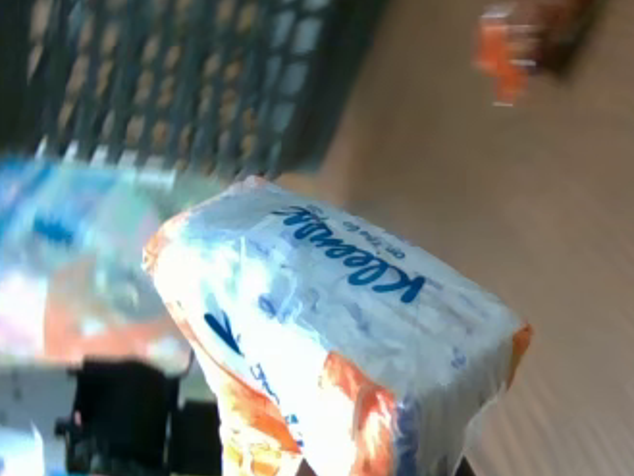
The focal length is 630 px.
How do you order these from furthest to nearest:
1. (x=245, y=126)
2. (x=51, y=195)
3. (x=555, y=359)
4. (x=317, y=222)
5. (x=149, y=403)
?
(x=51, y=195)
(x=245, y=126)
(x=149, y=403)
(x=555, y=359)
(x=317, y=222)

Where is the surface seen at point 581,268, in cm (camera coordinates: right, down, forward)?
(9.5, 1.1, 21.8)

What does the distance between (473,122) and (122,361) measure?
13.02 inches

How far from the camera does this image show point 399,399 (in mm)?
66

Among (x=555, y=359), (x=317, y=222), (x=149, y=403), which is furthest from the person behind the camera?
(x=149, y=403)

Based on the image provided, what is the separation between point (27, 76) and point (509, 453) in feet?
1.361

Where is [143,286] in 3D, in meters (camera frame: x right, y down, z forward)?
(-0.289, 0.082, 1.078)

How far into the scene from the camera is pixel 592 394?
7.89 inches

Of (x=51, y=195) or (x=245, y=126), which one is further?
(x=51, y=195)

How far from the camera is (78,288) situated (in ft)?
3.480

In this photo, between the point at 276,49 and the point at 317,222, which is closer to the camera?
the point at 317,222

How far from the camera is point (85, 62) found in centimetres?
47.2

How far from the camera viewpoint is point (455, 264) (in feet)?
1.007

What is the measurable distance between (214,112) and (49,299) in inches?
26.71

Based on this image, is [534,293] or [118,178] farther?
[118,178]

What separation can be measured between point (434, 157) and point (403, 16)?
0.146 metres

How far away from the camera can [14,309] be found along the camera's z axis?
1057 millimetres

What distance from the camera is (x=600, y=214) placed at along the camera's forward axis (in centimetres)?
21.5

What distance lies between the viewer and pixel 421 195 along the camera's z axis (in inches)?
14.28

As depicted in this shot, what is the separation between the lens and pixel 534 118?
26.6 centimetres

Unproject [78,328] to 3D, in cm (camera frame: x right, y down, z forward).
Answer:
(-40.2, 15.5, 108.8)

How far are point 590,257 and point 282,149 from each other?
377 millimetres

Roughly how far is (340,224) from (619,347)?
0.139 meters
